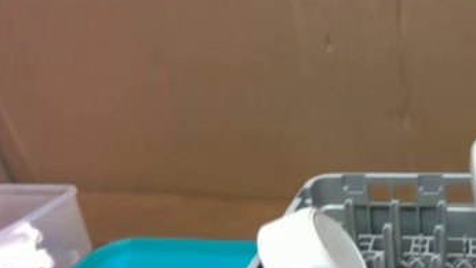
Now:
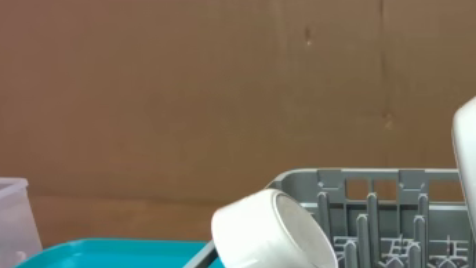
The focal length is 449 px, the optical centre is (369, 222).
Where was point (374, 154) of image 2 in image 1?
[393, 152]
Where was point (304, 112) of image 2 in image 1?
[325, 113]
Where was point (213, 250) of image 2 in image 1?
[259, 265]
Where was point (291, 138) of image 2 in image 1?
[314, 137]
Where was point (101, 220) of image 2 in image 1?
[138, 216]
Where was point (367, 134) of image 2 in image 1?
[386, 134]
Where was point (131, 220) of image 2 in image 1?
[166, 215]
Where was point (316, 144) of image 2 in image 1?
[337, 143]
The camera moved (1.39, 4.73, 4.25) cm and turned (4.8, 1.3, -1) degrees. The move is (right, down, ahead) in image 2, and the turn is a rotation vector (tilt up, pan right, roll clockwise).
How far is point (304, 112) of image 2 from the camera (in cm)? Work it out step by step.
Match in image 1: (325, 113)
Lens distortion: small
Corrected for the turn = (325, 113) rotated by (-4.8, -1.3, 1) degrees = (317, 151)
Disparity in y = 151 - 112 = 39 px
Pixels from centre = 151 - 222 = -71 px
Depth = (focal length · move down - pixels from centre · move ahead) / disparity = (449 · 4.73 - (-71) · 4.25) / 39 = (2123.77 - (-301.75)) / 39 = 2425.52 / 39 = 62.2 cm
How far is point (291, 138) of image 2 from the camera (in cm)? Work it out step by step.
Match in image 1: (314, 137)
Lens distortion: small
Corrected for the turn = (314, 137) rotated by (-4.8, -1.3, 1) degrees = (306, 174)
Disparity in y = 174 - 138 = 36 px
Pixels from centre = 174 - 222 = -48 px
Depth = (focal length · move down - pixels from centre · move ahead) / disparity = (449 · 4.73 - (-48) · 4.25) / 36 = (2123.77 - (-204)) / 36 = 2327.77 / 36 = 64.7 cm
